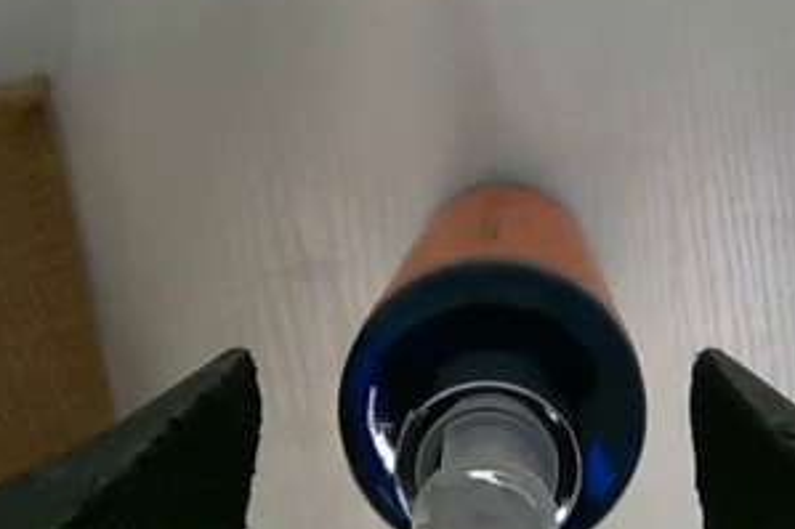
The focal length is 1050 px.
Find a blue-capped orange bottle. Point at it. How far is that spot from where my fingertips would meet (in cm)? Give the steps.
Where the fingertips would meet: pixel (471, 368), depth ≈ 14.9 cm
Blue-capped orange bottle: pixel (493, 389), depth ≈ 15.7 cm
Ahead = object depth - fingertip depth = 15.7 - 14.9 = 0.8 cm
Right of the fingertips ≈ 0.3 cm
Down from the fingertips ≈ 0.4 cm
Distance = √(ahead² + right² + down²) = √(0.8² + 0.3² + 0.4²) = 0.9 cm
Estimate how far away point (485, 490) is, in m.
0.137
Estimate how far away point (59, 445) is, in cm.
30.2
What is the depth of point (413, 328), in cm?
17.6
